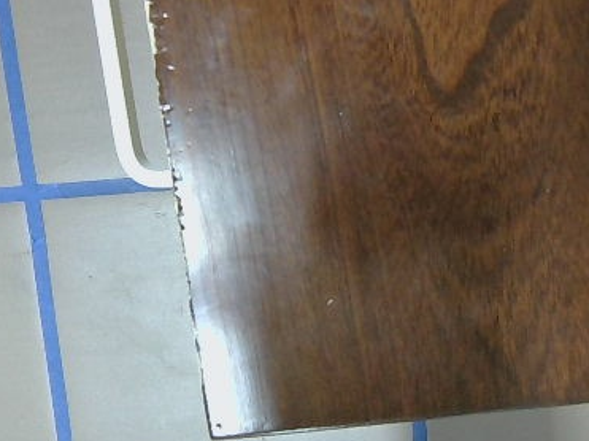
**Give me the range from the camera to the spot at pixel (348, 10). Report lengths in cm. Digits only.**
24.8

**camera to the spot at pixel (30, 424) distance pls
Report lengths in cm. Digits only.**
51.5

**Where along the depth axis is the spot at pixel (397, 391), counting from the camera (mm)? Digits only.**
269

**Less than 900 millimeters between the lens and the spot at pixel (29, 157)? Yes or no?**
yes

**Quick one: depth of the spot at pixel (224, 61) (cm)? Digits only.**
25.4

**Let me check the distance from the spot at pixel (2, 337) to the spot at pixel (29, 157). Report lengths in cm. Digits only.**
12.3

